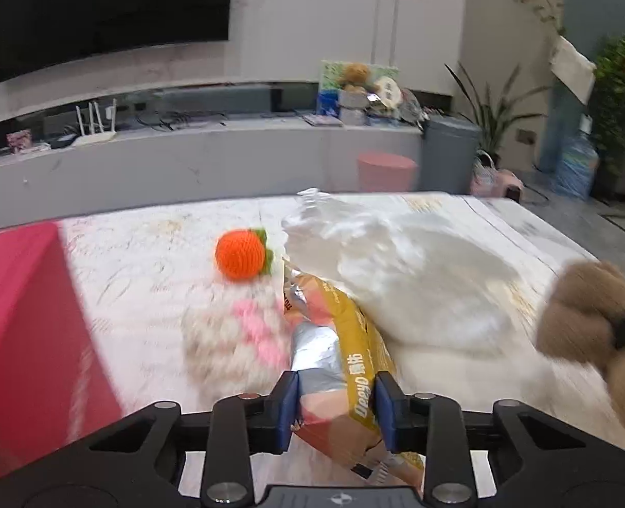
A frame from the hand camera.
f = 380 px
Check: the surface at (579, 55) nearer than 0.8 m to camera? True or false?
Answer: false
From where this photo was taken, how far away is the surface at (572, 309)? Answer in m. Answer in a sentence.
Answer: Seen from the camera, the surface at (572, 309) lies at a depth of 0.153 m.
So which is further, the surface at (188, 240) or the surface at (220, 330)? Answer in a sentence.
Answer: Between the surface at (220, 330) and the surface at (188, 240), the one that lies farther from the camera is the surface at (188, 240).
